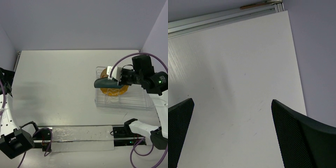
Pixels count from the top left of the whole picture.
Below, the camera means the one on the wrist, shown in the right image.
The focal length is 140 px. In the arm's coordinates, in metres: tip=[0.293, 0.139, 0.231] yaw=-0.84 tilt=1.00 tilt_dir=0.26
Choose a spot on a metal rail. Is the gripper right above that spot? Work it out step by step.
Metal rail: at (195, 26)
Going straight down, the gripper lands at: (182, 89)
Error right in the image: about 0.036 m
Error up in the image: about 0.164 m
Image right, in the arm's axes = (cos(yaw), sin(yaw)) = (cos(-0.84), sin(-0.84)) = (0.667, -0.745)
Image up, in the arm's axes = (-sin(yaw), cos(yaw)) = (0.745, 0.667)
Move = error right * image right + error up * image up = 0.036 * (0.667, -0.745) + 0.164 * (0.745, 0.667) = (0.146, 0.083) m
New position = tip + move = (0.293, 0.139) + (0.146, 0.083) = (0.439, 0.222) m
Length of the move = sqrt(0.146^2 + 0.083^2) = 0.168 m
Lined up (within 0.02 m)? 0.168 >= 0.02, so no
